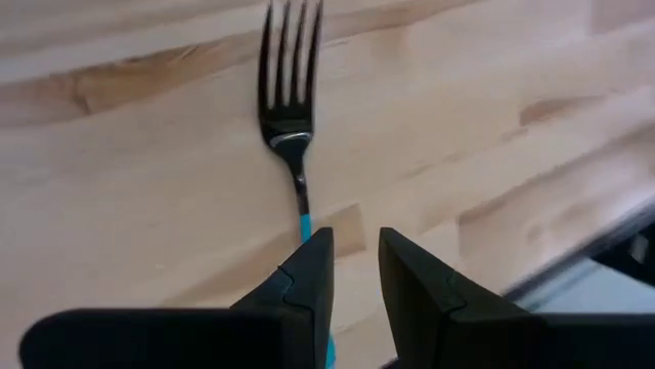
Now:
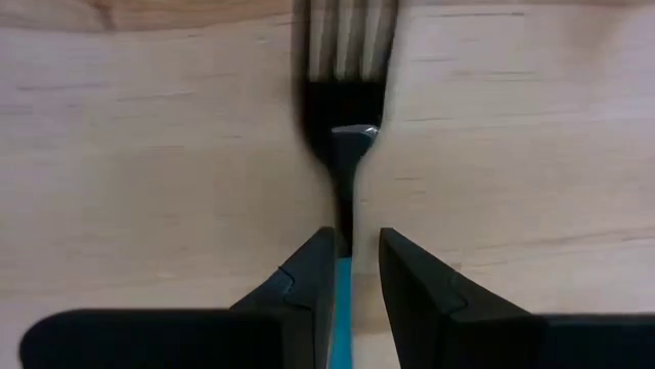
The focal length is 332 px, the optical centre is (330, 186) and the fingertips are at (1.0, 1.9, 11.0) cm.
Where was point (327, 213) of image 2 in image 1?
[290, 194]
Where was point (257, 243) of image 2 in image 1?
[233, 225]
